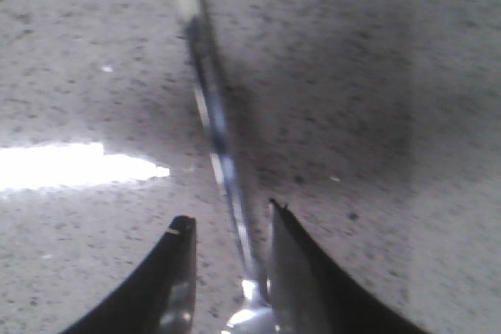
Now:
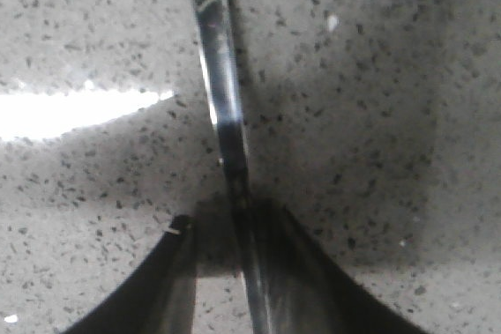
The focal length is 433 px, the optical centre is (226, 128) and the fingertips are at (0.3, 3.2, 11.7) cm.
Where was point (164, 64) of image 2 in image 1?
[157, 52]
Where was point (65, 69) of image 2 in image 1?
[89, 58]
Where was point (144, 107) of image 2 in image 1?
[145, 84]
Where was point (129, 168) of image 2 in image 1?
[136, 129]
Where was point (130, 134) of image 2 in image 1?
[136, 103]
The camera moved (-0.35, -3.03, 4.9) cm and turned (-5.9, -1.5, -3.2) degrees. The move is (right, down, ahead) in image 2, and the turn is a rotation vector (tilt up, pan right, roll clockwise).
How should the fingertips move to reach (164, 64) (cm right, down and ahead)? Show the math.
Same point in image 1: (157, 52)
Lens distortion: small
Without the rotation = (157, 52) rotated by (5.9, 1.5, 3.2) degrees = (173, 2)
Disparity in y = 2 - 64 = -62 px
Pixels from centre = 2 - 128 = -126 px
Depth = (focal length · move down - pixels from centre · move ahead) / disparity = (433 · (-3.03) - (-126) · 4.9) / (-62) = (-1311.99 - (-617.4)) / (-62) = -694.59 / (-62) = 11.2 cm
Right of the camera = (x - centre x) · depth / focal length = (164 - 226) · 11.2 / 433 = -1.6 cm
Down from the camera = (y - centre y) · depth / focal length = (64 - 128) · 11.2 / 433 = -1.7 cm
From the fingertips = (right, down, depth) - fingertips = (-1.6, -1.7, 11.2) - (0.3, 3.2, 11.7) = (-1.9, -4.9, -0.5) cm
Between the fingers? no
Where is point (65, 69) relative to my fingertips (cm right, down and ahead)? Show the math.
Same point in image 1: (89, 58)
Lens distortion: small
Without the rotation = (89, 58) rotated by (5.9, 1.5, 3.2) degrees = (104, 5)
Disparity in y = 5 - 69 = -64 px
Pixels from centre = 5 - 128 = -123 px
Depth = (focal length · move down - pixels from centre · move ahead) / disparity = (433 · (-3.03) - (-123) · 4.9) / (-64) = (-1311.99 - (-602.7)) / (-64) = -709.29 / (-64) = 11.1 cm
Right of the camera = (x - centre x) · depth / focal length = (65 - 226) · 11.1 / 433 = -4.1 cm
Down from the camera = (y - centre y) · depth / focal length = (69 - 128) · 11.1 / 433 = -1.5 cm
From the fingertips = (right, down, depth) - fingertips = (-4.1, -1.5, 11.1) - (0.3, 3.2, 11.7) = (-4.4, -4.7, -0.6) cm
Between the fingers? no
